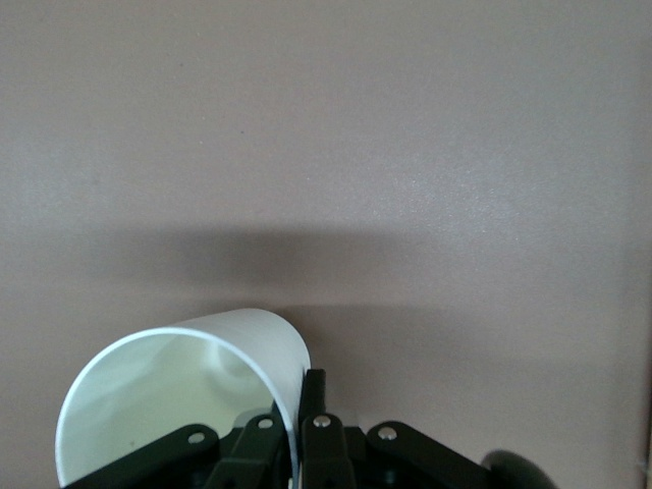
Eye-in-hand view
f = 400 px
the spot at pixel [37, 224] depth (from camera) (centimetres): 21.8
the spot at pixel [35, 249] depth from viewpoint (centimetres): 21.9
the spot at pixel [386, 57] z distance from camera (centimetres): 19.7
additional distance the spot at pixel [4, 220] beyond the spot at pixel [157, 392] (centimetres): 5.7
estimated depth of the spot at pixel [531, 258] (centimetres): 19.6
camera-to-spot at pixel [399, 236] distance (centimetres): 20.1
